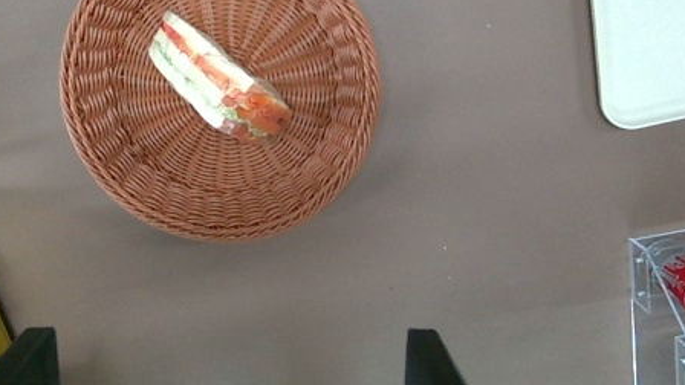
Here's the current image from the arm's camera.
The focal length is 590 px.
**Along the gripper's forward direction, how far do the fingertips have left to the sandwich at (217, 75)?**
Around 33.4 centimetres.

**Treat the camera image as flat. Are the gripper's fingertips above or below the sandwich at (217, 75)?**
Below.

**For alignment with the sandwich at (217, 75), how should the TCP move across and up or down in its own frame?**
Left by 3.7 centimetres / up by 5.7 centimetres.

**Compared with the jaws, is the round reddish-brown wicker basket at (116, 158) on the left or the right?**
Left.

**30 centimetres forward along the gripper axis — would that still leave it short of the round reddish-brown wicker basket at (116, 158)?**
Yes.

